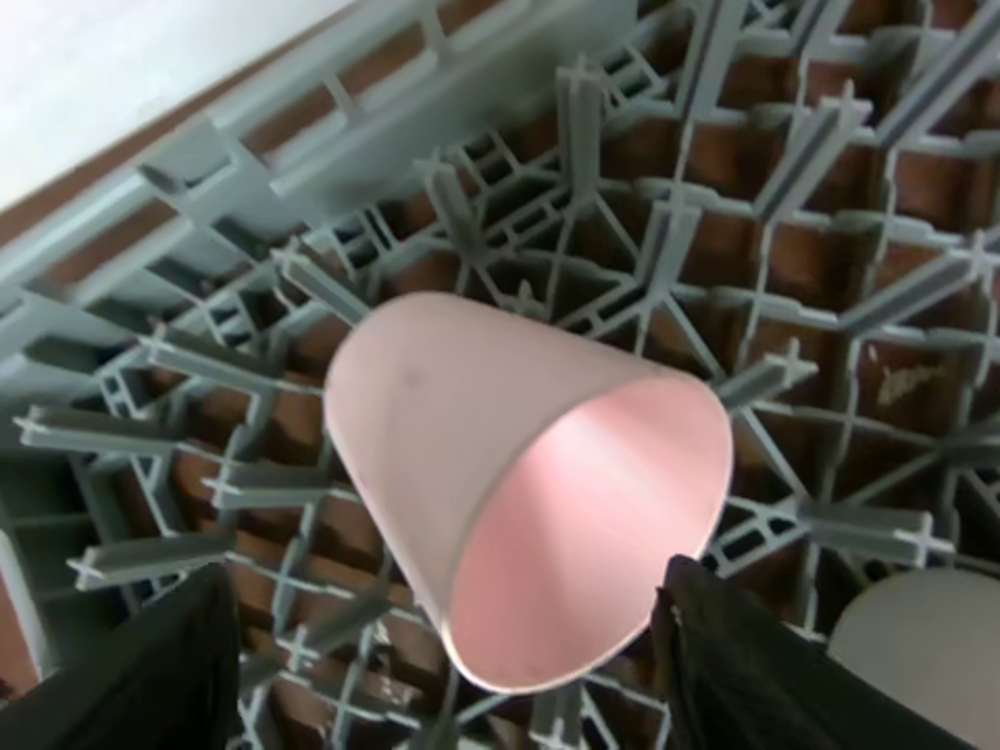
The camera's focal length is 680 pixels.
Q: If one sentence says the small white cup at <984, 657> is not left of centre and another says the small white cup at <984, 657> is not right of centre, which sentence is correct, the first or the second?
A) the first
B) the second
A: A) the first
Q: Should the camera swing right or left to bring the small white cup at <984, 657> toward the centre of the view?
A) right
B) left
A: A) right
